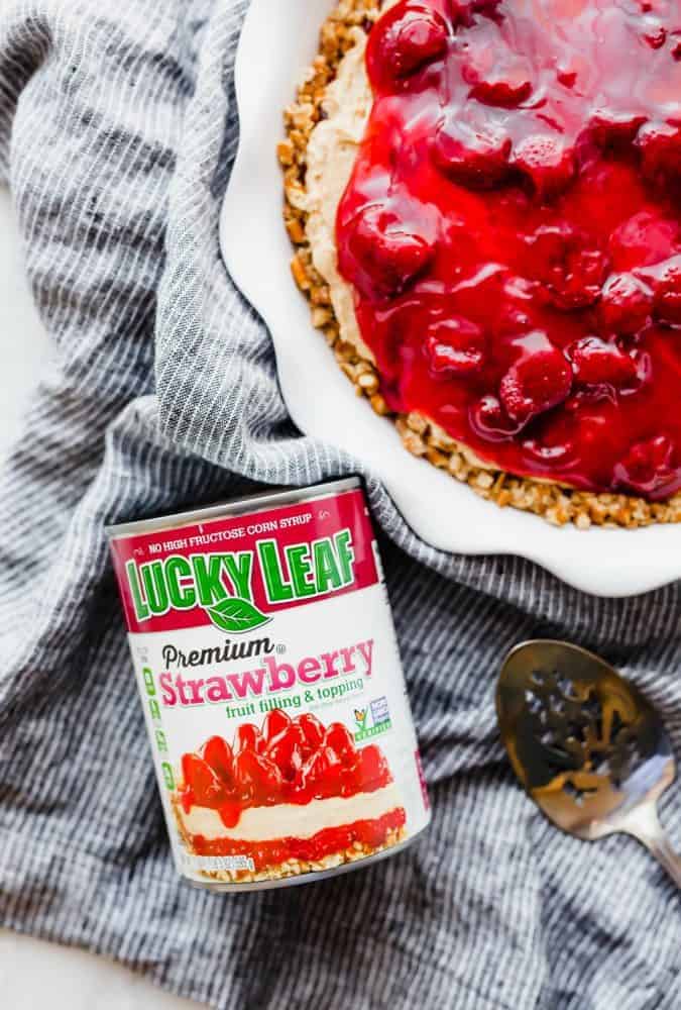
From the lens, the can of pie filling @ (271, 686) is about 0.517 m away.
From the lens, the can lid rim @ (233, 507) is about 0.511 m away.
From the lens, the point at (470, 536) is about 0.552 m away.
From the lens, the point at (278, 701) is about 0.517 m away.
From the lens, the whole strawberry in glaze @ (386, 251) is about 0.520 m away.
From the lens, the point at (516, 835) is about 0.591 m away.
